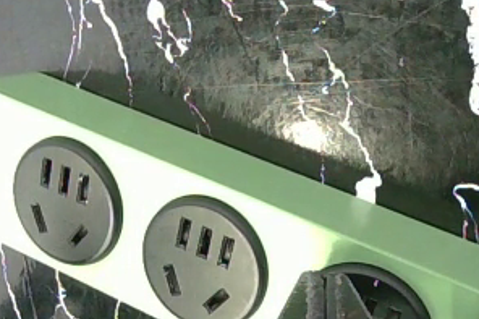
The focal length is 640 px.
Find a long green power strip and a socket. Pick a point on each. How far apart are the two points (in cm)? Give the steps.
Long green power strip: at (313, 227), depth ≈ 15.3 cm
Socket: at (204, 256), depth ≈ 16.4 cm
Offset in the image plane ≈ 2.9 cm
Depth offset = 16.4 - 15.3 = 1.1 cm
Distance = √(offset in the image plane² + depth offset²) = √(2.9² + 1.1²) = 3.1 cm
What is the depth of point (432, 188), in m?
0.170
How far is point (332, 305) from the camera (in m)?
0.120
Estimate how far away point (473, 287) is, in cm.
14.4
